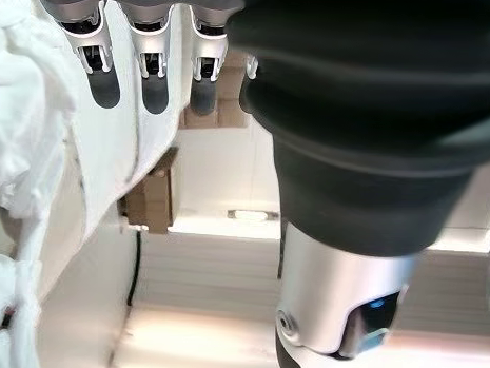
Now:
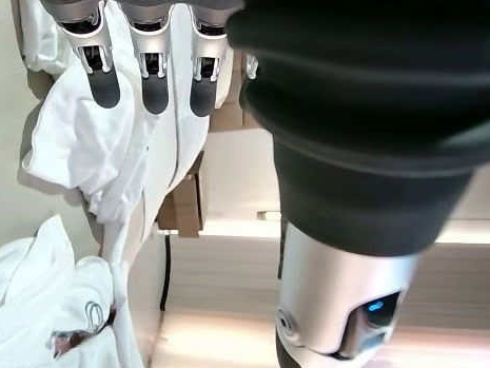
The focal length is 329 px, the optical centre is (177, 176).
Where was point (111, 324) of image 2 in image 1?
[7, 327]
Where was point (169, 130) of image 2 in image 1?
[125, 124]
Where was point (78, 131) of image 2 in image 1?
out of view
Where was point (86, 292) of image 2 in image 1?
out of view
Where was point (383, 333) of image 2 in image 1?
on the gripper
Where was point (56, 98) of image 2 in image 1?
out of view
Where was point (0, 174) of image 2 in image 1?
out of view
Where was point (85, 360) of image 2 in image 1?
out of view
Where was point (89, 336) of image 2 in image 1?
out of view
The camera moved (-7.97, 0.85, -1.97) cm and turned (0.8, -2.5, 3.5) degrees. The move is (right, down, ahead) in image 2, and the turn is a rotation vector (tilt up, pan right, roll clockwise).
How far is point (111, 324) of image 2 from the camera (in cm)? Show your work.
Same point in image 1: (7, 327)
Lens distortion: small
Without the rotation = (7, 327) rotated by (-0.8, 2.5, -3.5) degrees = (33, 339)
Parallax in x = 33 - 111 = -78 px
Pixels from centre = 33 - 177 = -144 px
Depth = (focal length * move right - pixels from centre * move ahead) / parallax = (329 * (-7.97) - (-144) * (-1.97)) / (-78) = (-2622.13 - 283.68) / (-78) = -2905.81 / (-78) = 37.3 cm
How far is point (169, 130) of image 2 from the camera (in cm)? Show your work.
Same point in image 1: (125, 124)
Lens distortion: small
Without the rotation = (125, 124) rotated by (-0.8, 2.5, -3.5) degrees = (137, 132)
Parallax in x = 137 - 169 = -32 px
Pixels from centre = 137 - 177 = -40 px
Depth = (focal length * move right - pixels from centre * move ahead) / parallax = (329 * (-7.97) - (-40) * (-1.97)) / (-32) = (-2622.13 - 78.8) / (-32) = -2700.93 / (-32) = 84.4 cm
